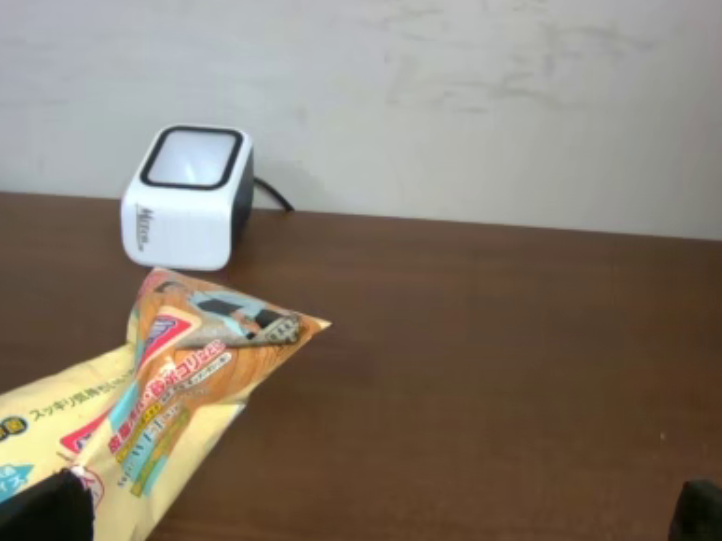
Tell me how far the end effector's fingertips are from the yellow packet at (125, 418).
About 22.6 cm.
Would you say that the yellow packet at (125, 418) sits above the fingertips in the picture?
Yes.
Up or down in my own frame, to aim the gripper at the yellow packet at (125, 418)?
Down.
